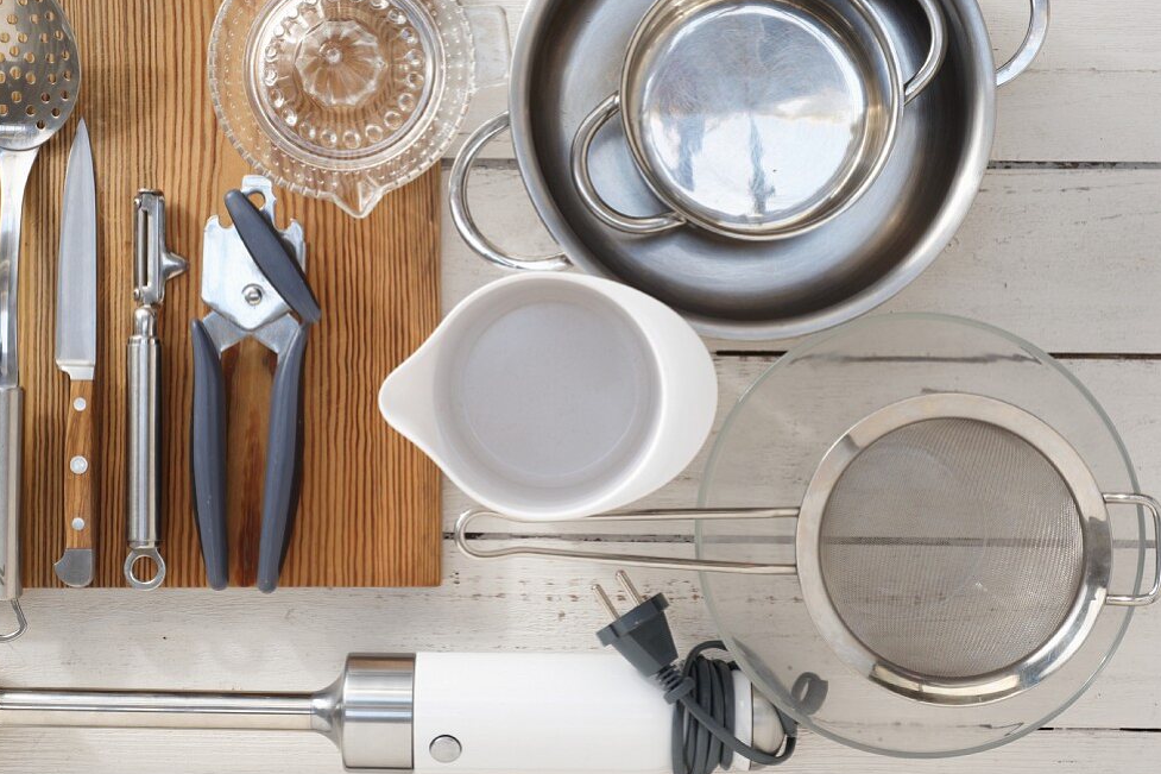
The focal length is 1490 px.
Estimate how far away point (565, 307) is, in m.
0.61
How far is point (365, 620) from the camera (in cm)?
72.7
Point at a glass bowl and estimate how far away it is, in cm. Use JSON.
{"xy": [792, 460], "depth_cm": 68.5}
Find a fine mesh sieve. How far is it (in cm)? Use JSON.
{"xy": [936, 551], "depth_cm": 67.9}
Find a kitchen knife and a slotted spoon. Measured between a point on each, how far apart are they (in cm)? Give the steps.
Kitchen knife: pixel (80, 356), depth ~ 70.1 cm
Slotted spoon: pixel (18, 121), depth ~ 70.2 cm
Gap in the image plane ~ 11.4 cm
Depth gap = 70.2 - 70.1 = 0.1 cm
Distance = sqrt(gap in the image plane**2 + depth gap**2) = sqrt(11.4**2 + 0.1**2) = 11.4 cm
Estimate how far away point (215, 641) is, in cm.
72.8
